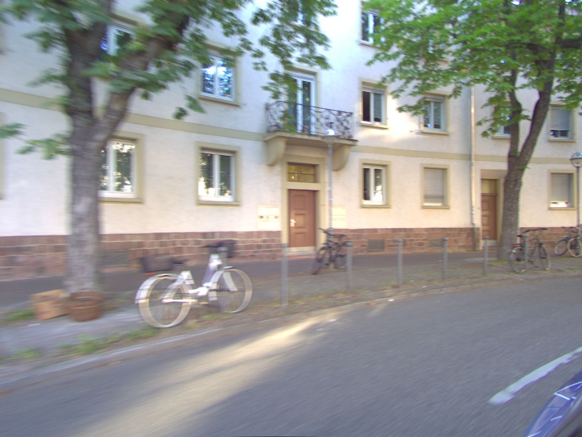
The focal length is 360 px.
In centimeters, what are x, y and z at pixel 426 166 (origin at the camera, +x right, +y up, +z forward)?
(561, 207, 1519)

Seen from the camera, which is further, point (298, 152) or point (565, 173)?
point (565, 173)

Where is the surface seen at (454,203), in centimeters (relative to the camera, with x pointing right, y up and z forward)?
(685, 60, 1549)

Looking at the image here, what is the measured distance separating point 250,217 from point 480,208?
10.4 metres

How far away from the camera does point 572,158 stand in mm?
16997

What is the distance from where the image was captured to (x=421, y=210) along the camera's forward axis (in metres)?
14.9

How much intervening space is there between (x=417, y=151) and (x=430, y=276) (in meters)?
7.21

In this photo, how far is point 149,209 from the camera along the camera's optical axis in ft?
31.5

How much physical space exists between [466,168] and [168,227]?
12.6m

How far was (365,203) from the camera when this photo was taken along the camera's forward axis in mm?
13700

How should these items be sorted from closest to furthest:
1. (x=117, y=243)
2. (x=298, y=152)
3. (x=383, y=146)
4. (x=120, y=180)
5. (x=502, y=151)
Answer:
(x=117, y=243) < (x=120, y=180) < (x=298, y=152) < (x=383, y=146) < (x=502, y=151)

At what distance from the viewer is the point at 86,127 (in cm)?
547

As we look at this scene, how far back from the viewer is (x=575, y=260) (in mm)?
12166

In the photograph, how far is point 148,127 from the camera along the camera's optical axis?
9.59 meters

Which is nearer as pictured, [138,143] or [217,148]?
[138,143]

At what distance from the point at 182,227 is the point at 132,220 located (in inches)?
53.7

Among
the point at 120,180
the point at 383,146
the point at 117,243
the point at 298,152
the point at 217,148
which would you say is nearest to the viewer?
the point at 117,243

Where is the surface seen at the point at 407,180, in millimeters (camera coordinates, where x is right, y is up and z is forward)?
(4669, 1448, 14653)

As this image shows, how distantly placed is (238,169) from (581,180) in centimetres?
1279

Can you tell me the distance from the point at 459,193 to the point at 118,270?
529 inches

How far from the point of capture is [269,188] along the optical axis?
11.9 meters

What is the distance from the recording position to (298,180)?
41.6 feet

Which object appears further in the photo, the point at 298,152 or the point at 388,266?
the point at 298,152
